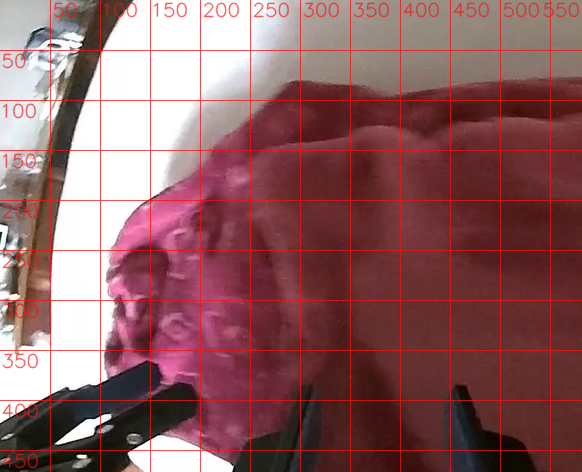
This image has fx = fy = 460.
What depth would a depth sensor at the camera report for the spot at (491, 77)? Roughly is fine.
Close to 0.23 m.
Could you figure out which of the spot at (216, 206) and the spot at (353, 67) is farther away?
I'd go with the spot at (216, 206).
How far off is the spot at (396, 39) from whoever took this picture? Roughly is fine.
Its depth is about 0.30 m.
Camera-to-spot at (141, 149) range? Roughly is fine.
0.66 m, roughly.
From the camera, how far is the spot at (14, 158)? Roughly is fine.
Estimated at 2.28 m.
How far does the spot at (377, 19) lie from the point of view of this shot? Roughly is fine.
Around 0.32 m.
